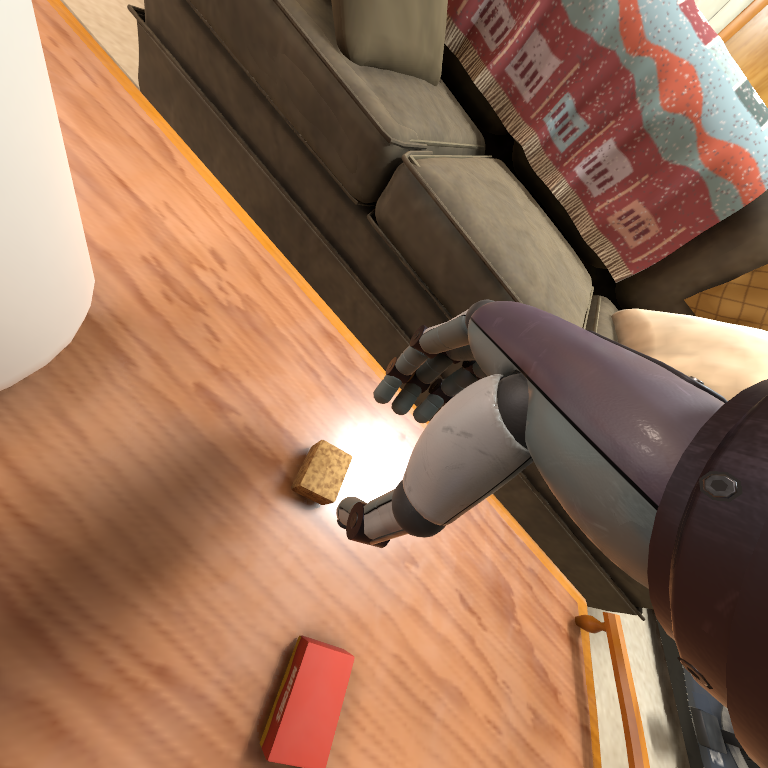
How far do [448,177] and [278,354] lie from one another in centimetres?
47.7

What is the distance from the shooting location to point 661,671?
103.1 centimetres

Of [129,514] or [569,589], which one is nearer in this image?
[129,514]

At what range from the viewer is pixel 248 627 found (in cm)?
20.2

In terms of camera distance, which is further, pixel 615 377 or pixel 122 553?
pixel 122 553

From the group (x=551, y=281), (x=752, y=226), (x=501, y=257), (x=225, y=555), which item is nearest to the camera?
(x=225, y=555)

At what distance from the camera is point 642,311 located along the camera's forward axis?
711 mm

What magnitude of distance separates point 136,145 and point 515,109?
0.850 meters

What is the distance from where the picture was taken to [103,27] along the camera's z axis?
838mm

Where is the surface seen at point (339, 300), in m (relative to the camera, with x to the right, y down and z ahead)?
(-0.116, -0.218, 0.754)

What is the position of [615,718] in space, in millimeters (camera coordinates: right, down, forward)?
(668, 965, 833)

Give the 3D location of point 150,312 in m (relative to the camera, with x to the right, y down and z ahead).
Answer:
(-0.201, -0.062, 0.249)

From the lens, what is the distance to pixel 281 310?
1.057 ft

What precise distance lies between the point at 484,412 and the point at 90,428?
10.25 inches

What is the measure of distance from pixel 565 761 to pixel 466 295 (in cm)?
60.1

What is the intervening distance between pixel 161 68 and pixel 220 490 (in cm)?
102.4

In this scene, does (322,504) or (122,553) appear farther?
(322,504)

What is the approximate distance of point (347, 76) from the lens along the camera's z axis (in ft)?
1.588

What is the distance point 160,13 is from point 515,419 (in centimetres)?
110.0

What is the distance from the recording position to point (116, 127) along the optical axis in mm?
303

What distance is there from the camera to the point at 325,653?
20.4 centimetres

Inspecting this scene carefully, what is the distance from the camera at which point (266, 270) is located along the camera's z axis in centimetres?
33.3

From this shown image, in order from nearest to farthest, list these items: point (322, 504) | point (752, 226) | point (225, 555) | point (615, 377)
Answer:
1. point (615, 377)
2. point (225, 555)
3. point (322, 504)
4. point (752, 226)
